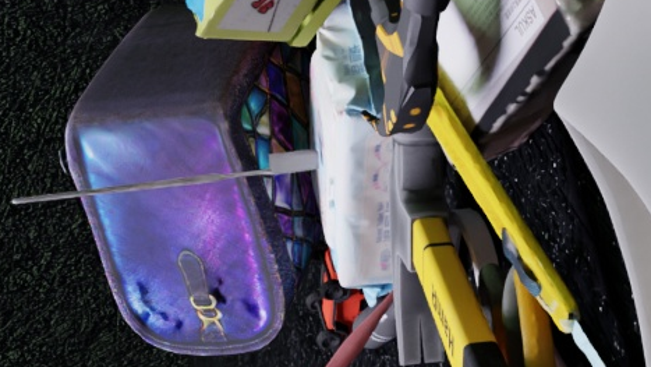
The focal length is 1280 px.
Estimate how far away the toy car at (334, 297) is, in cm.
101.5
